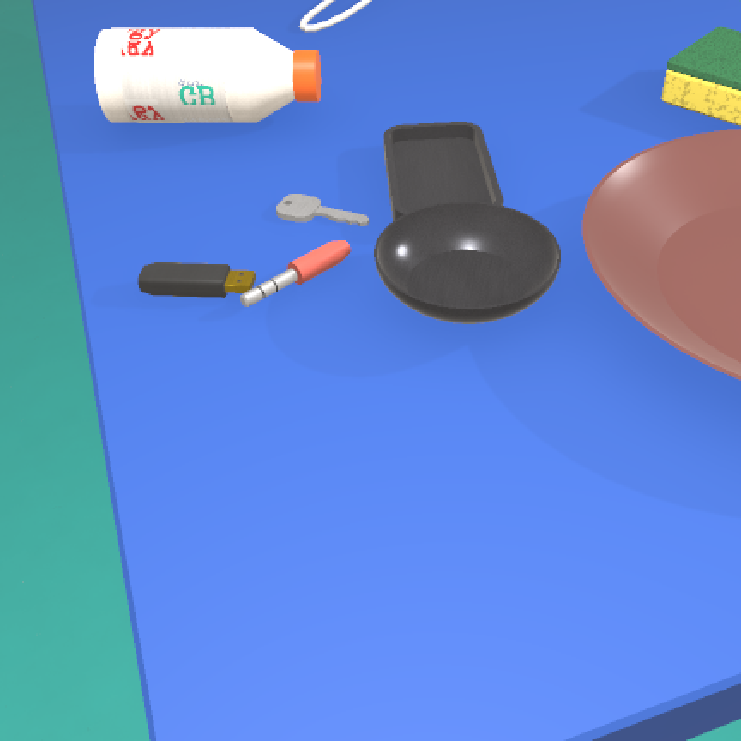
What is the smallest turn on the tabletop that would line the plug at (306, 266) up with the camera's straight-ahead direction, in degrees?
~50 deg.

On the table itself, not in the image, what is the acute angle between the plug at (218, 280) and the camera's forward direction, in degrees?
~82 deg.

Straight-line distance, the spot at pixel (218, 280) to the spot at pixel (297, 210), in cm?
~8 cm.

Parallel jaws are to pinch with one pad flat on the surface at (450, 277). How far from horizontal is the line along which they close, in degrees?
~90 deg.

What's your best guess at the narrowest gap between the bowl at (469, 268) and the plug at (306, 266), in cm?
~2 cm.

